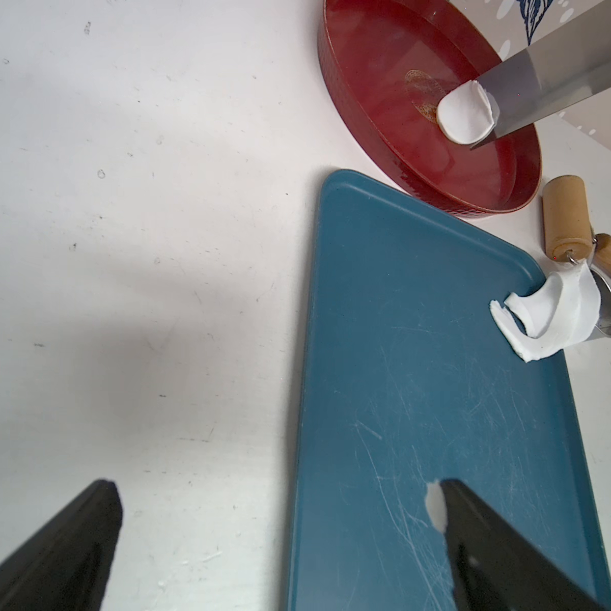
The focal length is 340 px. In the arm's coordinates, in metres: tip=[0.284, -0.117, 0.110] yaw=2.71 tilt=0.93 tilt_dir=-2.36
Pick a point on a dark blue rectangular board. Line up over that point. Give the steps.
Dark blue rectangular board: at (424, 404)
Where the gripper would land: (200, 470)
Gap right in the image: about 0.153 m
Gap up in the image: about 0.036 m
Image right, in the arm's axes = (cos(yaw), sin(yaw)) = (cos(2.71), sin(2.71)) = (-0.908, 0.418)
Image up, in the arm's axes = (-sin(yaw), cos(yaw)) = (-0.418, -0.908)
Move = gap right * image right + gap up * image up = 0.153 * (-0.908, 0.418) + 0.036 * (-0.418, -0.908) = (-0.154, 0.031) m
New position = tip + move = (0.284, -0.117) + (-0.154, 0.031) = (0.130, -0.086) m
Length of the move = sqrt((-0.154)^2 + 0.031^2) = 0.157 m
Already lined up (within 0.02 m)? 0.157 >= 0.02, so no
